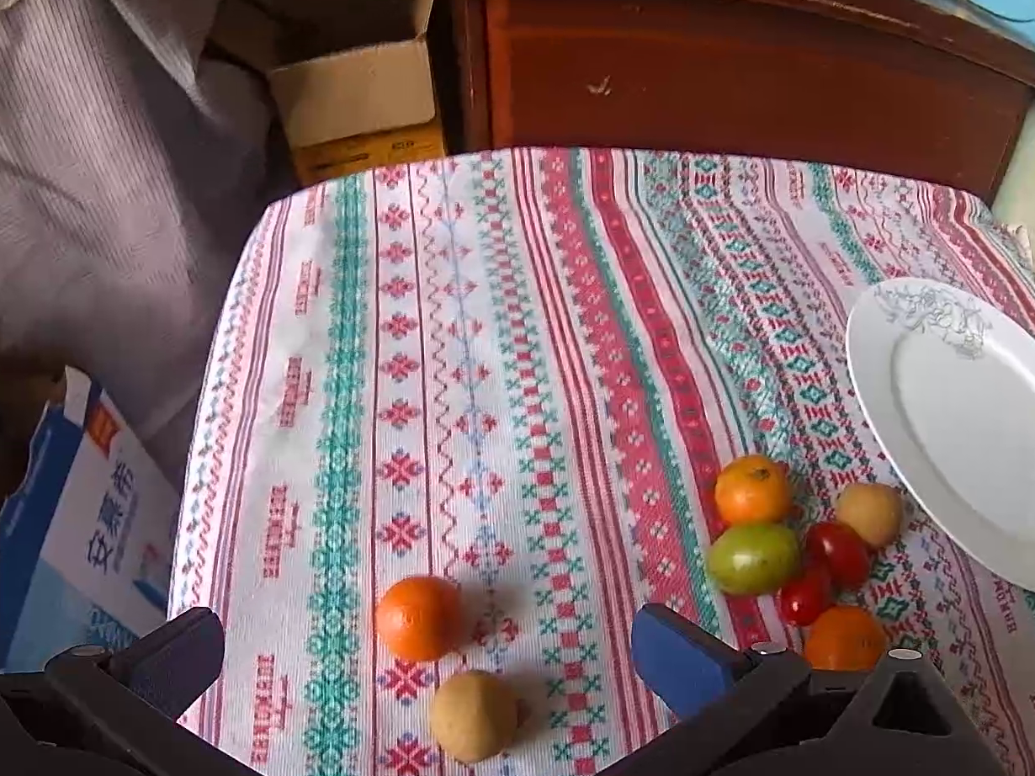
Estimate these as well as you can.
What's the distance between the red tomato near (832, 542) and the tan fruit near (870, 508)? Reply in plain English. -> Measured in 3D, the distance from the red tomato near (832, 542) to the tan fruit near (870, 508) is 0.024 m.
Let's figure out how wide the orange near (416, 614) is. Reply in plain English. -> Side to side, the width of the orange near (416, 614) is about 0.029 m.
